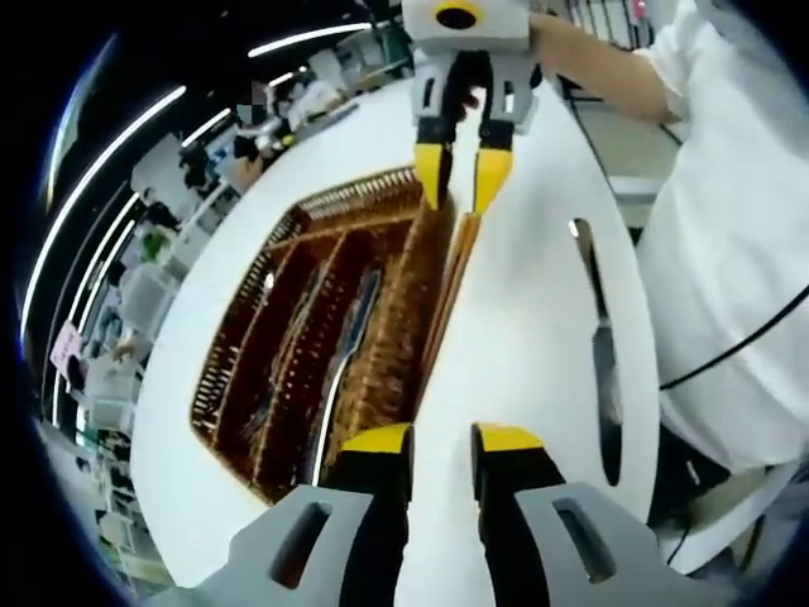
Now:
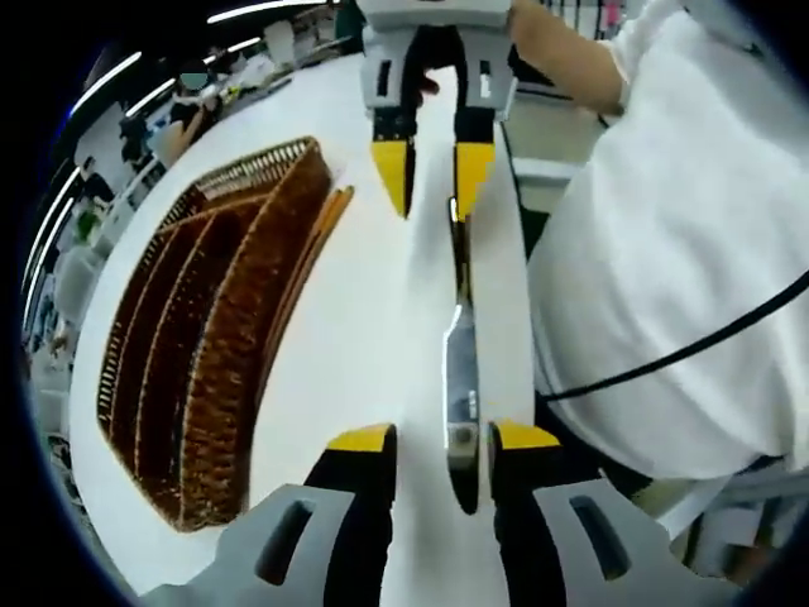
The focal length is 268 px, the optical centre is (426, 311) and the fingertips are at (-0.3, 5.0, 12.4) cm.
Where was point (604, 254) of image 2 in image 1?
[688, 261]
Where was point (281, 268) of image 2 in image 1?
[429, 285]
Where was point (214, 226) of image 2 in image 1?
[345, 244]
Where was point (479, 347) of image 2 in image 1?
[616, 348]
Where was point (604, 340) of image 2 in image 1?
[691, 336]
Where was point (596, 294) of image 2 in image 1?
[685, 297]
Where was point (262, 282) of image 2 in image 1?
[416, 297]
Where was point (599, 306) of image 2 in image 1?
[687, 307]
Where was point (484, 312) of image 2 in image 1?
[614, 318]
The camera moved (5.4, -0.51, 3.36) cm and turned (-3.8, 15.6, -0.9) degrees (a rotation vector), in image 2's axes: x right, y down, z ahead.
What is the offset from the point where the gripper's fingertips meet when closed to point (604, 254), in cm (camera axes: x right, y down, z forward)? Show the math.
Same point in image 1: (688, 261)
Lens distortion: too large to triangulate
Estimated depth ~ 14.1 cm
Right of the camera ~ 11.4 cm
Down from the camera ~ -3.6 cm
Offset = (right, down, depth) - fingertips = (11.4, -3.6, 14.1) - (-0.3, 5.0, 12.4) = (11.7, -8.6, 1.7) cm
Between the fingers? no
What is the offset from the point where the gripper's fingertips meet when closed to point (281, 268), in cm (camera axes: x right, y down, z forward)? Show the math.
Same point in image 1: (429, 285)
Lens distortion: too large to triangulate
Estimated depth ~ 18.2 cm
Right of the camera ~ -11.2 cm
Down from the camera ~ -3.2 cm
Offset = (right, down, depth) - fingertips = (-11.2, -3.2, 18.2) - (-0.3, 5.0, 12.4) = (-10.9, -8.2, 5.8) cm
Between the fingers? no
